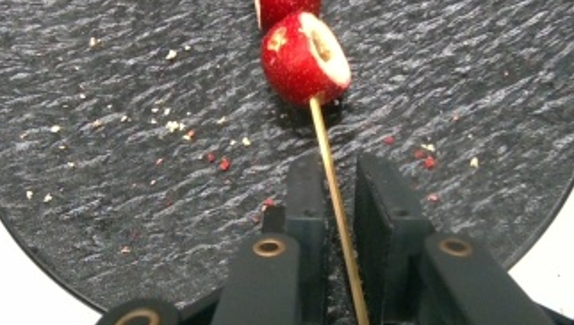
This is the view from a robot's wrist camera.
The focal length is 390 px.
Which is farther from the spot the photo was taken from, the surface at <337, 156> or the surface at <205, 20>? The surface at <205, 20>
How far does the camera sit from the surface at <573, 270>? 121 mm
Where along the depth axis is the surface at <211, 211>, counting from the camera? 121 mm
